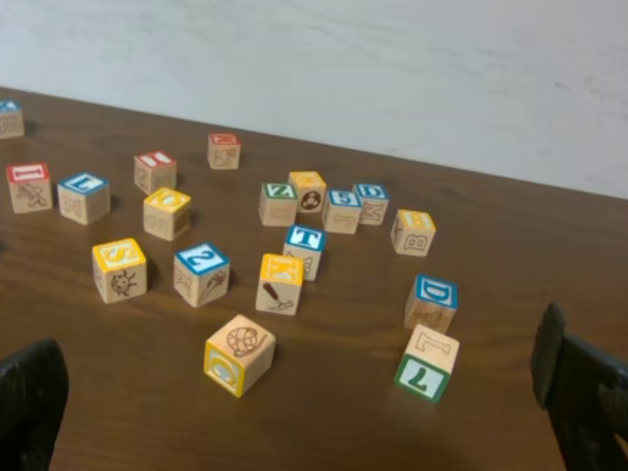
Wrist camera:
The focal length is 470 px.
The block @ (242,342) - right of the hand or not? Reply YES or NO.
NO

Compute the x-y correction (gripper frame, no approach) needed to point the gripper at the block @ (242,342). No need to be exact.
Left: 3 cm / down: 11 cm.

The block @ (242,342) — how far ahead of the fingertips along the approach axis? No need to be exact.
14 cm.

